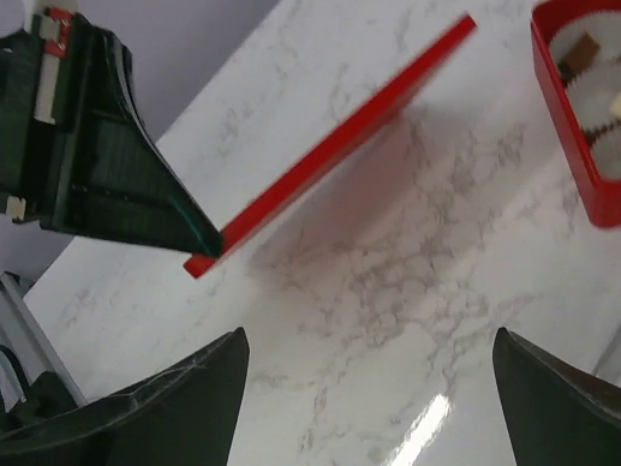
Query: Which direction, left or right, in the camera's frame, would you tell someone to slide the white paper cup @ 613,151 so it sits level with the gripper side to side?
Result: Left
Query: If the gripper visits the white paper cup @ 613,151 and then comes home, is the homeward part of the trip rightward as seen from the wrist camera?
Result: No
